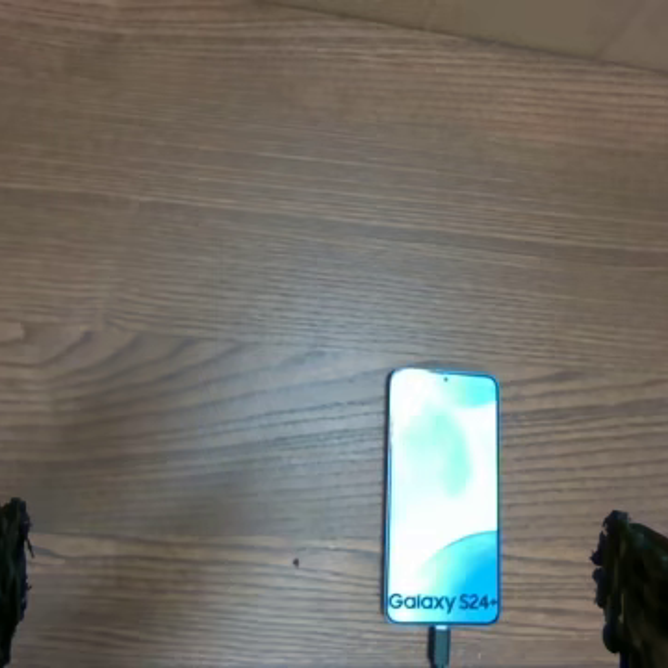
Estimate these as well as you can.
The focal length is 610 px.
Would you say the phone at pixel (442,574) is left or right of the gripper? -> Right, I think.
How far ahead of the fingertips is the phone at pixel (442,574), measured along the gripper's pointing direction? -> Roughly 0.199 m.
